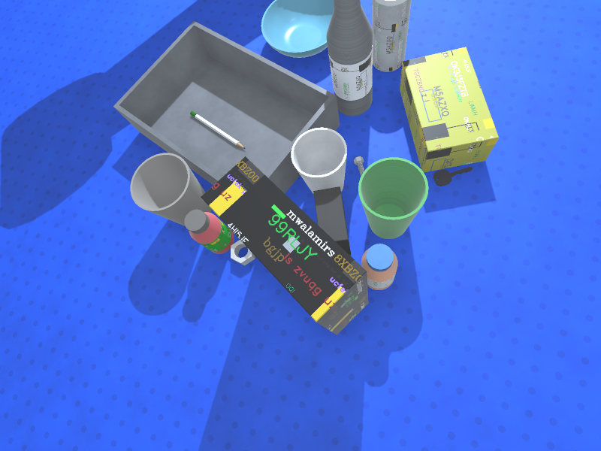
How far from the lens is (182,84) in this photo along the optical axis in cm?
68.4

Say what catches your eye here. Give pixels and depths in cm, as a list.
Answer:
- cup (167,187): 57.4 cm
- box (332,216): 48.0 cm

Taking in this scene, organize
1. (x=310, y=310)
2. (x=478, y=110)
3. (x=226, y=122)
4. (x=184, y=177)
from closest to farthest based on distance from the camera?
(x=310, y=310) < (x=478, y=110) < (x=184, y=177) < (x=226, y=122)

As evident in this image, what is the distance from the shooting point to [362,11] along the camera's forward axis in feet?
1.493

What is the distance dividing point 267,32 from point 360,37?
25.3 centimetres

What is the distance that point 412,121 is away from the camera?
1.825 ft

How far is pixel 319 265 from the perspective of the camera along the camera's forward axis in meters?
0.326

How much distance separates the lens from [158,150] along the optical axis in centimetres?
65.5

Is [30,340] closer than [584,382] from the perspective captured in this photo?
No

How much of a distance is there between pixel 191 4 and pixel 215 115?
0.936ft

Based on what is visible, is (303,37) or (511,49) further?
(303,37)

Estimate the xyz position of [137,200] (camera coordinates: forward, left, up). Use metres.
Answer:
(0.506, 0.220, 0.034)

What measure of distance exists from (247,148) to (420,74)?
287 millimetres

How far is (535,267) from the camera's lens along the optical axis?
487 millimetres

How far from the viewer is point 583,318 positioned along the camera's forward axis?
45.9 centimetres

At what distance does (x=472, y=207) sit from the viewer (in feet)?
1.729

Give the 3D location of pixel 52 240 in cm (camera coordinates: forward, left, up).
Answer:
(63.3, 41.8, -2.5)

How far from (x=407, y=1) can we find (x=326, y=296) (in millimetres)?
426
